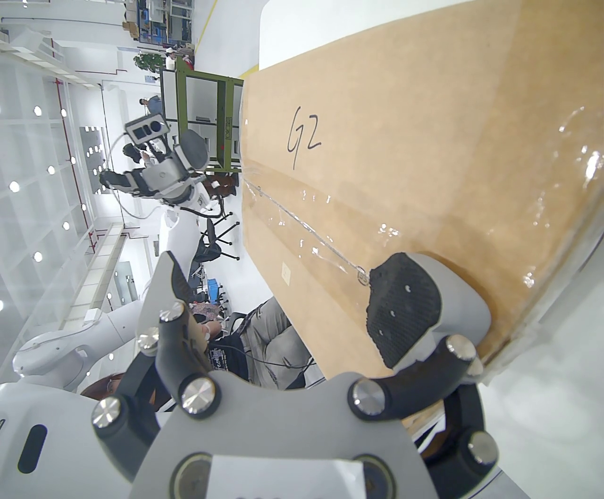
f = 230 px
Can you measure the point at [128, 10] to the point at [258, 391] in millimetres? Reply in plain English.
Close to 6583 millimetres.
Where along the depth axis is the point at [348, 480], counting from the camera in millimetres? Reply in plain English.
It's 41 millimetres away.
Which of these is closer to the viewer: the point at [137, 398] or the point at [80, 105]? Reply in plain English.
The point at [137, 398], it seems.
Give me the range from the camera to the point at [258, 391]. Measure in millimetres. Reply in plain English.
Depth: 60 millimetres.
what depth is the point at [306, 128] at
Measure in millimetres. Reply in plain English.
163 millimetres from the camera.
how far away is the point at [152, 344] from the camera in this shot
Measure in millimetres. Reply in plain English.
Maybe 75 millimetres.
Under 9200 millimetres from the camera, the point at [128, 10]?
Yes.
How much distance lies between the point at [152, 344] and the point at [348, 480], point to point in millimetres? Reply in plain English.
roughly 70 millimetres
